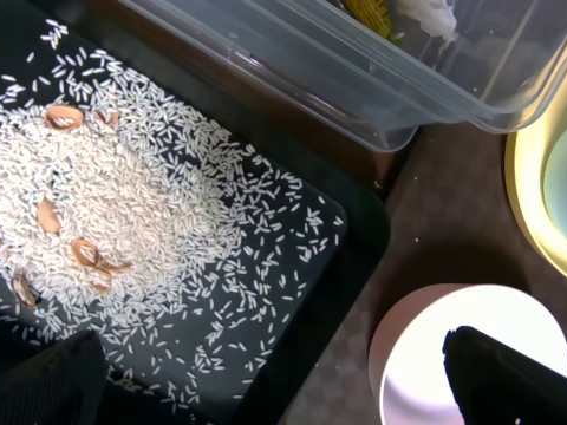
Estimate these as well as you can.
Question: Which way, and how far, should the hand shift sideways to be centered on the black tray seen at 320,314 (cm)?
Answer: right by 3.0

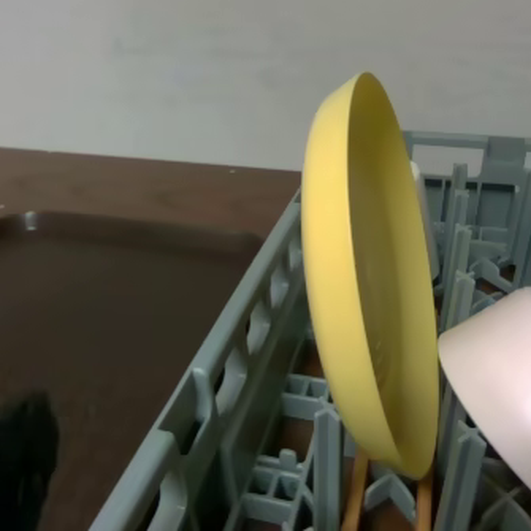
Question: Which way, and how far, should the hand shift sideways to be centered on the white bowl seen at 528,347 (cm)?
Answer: right by 8.7

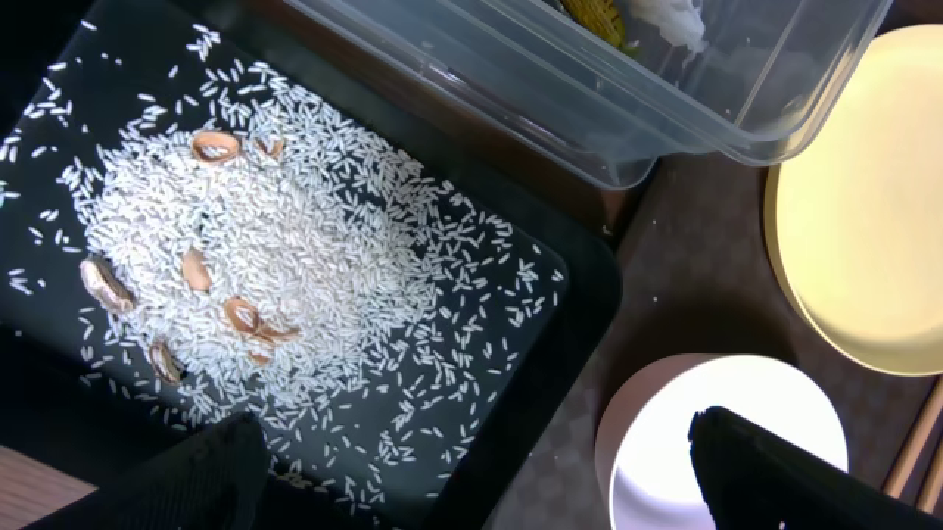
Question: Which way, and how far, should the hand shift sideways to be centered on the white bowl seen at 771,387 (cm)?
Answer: right by 14.6

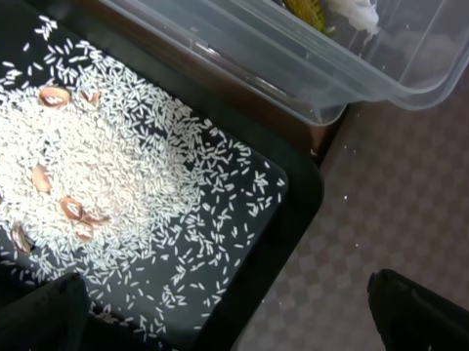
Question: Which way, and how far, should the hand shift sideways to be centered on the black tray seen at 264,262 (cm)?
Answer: right by 2.9

